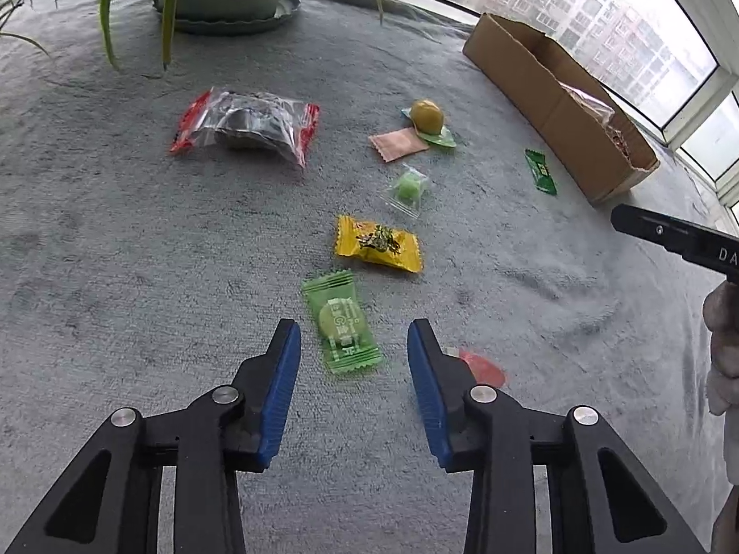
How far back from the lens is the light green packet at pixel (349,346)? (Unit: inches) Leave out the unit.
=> 6.0
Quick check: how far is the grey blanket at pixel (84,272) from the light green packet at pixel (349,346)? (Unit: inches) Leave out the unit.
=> 5.2
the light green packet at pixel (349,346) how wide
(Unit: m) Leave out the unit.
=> 0.022
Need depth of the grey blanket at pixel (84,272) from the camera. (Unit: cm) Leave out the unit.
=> 13.0
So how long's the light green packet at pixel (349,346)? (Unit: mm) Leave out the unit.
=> 47
